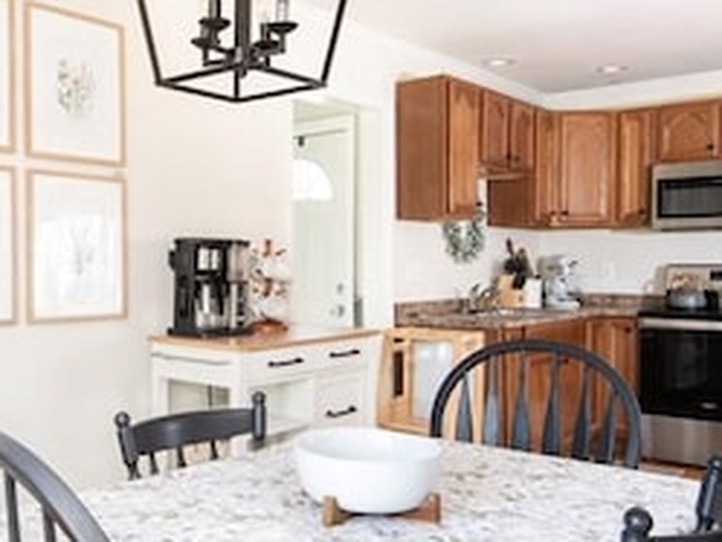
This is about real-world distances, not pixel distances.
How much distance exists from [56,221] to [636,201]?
3988 millimetres

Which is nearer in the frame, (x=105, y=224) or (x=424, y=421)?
(x=105, y=224)

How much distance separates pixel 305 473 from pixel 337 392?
1.99 m

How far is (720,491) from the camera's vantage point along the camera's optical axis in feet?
4.91

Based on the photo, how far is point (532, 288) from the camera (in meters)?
5.79

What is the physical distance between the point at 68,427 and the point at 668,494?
6.64 ft

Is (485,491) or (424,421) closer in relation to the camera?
(485,491)

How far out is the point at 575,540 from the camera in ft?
4.82

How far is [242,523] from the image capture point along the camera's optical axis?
1.49 m

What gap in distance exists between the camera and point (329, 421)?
354 cm

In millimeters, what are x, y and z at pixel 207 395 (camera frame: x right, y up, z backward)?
(-635, -512, -3527)

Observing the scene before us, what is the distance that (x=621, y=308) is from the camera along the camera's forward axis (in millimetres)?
6081

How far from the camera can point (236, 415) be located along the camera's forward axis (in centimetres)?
205

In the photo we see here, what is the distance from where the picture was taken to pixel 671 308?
5820 millimetres

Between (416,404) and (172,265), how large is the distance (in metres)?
1.71

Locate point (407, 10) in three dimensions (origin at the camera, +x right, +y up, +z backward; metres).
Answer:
(0.19, 1.21, -4.31)

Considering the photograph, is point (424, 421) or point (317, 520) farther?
point (424, 421)

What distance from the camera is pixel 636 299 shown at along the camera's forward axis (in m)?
6.14

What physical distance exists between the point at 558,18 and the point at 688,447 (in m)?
2.60

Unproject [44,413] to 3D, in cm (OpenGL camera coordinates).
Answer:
(-110, -49, -291)

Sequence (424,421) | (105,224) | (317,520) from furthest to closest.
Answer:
1. (424,421)
2. (105,224)
3. (317,520)

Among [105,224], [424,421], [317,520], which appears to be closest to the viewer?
[317,520]

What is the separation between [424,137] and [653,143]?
179cm
